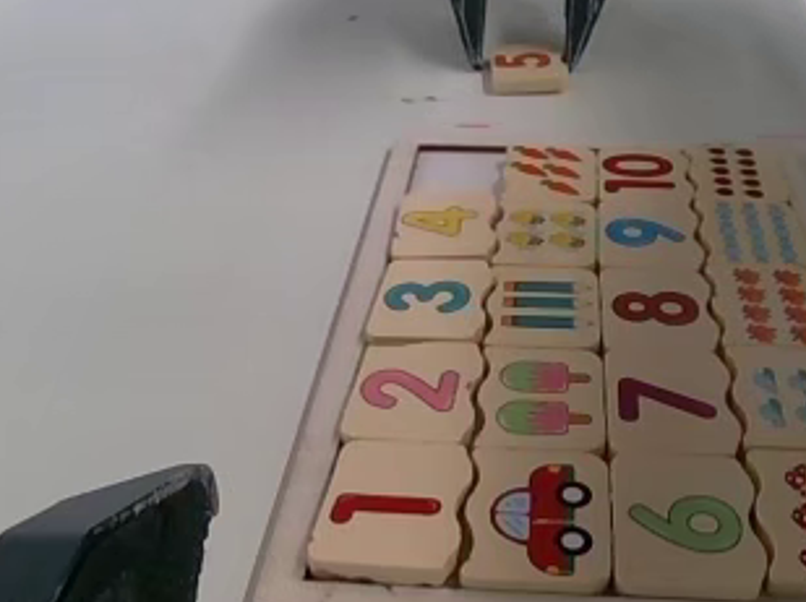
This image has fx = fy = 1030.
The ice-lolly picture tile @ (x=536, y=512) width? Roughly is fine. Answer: 3 centimetres
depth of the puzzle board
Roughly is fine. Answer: 22 centimetres
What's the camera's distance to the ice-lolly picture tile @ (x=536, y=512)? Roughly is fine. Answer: 20 centimetres
